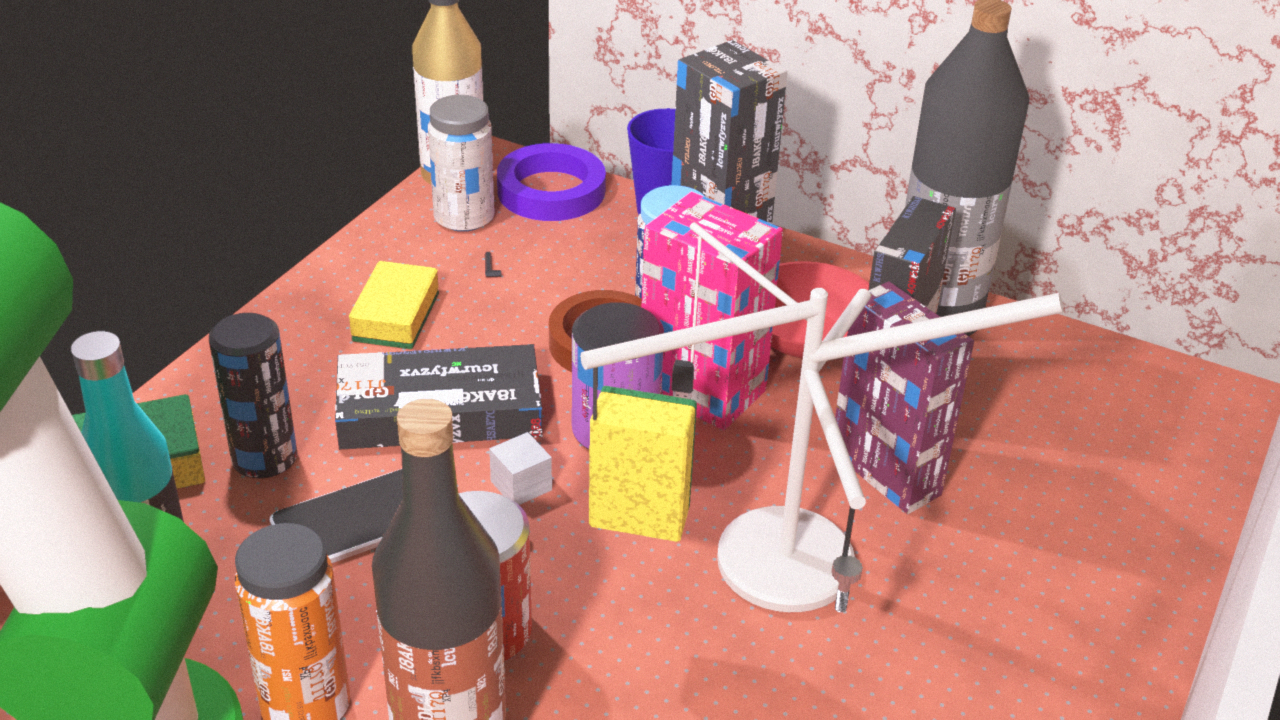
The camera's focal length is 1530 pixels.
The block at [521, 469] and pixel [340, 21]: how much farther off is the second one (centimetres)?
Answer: 241.1
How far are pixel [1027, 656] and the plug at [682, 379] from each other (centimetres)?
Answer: 32.4
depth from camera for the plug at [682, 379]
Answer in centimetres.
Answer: 116.0
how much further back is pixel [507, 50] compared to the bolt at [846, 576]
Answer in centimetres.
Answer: 255.7
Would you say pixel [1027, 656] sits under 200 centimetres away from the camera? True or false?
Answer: True.
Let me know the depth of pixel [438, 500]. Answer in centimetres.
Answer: 86.1
